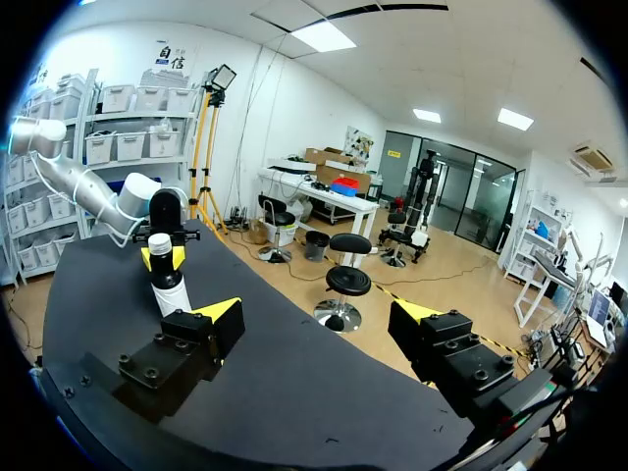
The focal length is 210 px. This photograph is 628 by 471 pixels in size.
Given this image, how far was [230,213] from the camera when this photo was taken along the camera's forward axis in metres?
2.578

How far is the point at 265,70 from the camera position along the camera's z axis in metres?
1.957

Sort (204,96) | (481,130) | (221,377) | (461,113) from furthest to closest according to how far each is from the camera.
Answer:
(481,130) → (461,113) → (204,96) → (221,377)

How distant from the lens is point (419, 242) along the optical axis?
2646 mm

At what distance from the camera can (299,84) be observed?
2452 mm

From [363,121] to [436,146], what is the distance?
6.554ft

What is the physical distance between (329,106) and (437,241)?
3.279 m

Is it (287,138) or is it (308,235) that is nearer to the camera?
(308,235)

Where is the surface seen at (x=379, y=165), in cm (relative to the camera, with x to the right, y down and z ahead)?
(163.7, -191.4, 529.1)

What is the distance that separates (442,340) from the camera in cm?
6.2

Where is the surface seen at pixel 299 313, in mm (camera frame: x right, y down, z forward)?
(-44, 174, 435)

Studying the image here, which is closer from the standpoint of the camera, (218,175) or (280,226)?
(280,226)

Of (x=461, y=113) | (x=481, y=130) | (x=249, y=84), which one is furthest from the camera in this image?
(x=481, y=130)

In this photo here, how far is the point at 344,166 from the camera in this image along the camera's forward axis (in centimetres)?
294.3

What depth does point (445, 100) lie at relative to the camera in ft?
7.535

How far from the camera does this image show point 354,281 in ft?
4.444

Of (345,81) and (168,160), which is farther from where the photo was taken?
(345,81)

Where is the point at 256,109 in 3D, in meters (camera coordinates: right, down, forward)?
(-0.798, -1.592, 2.186)

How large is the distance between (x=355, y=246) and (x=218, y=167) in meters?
1.861

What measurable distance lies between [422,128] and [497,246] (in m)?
3.531

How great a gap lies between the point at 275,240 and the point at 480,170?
4.833 m

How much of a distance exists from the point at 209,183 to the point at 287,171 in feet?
3.166

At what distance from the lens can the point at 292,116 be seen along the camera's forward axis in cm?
265.0
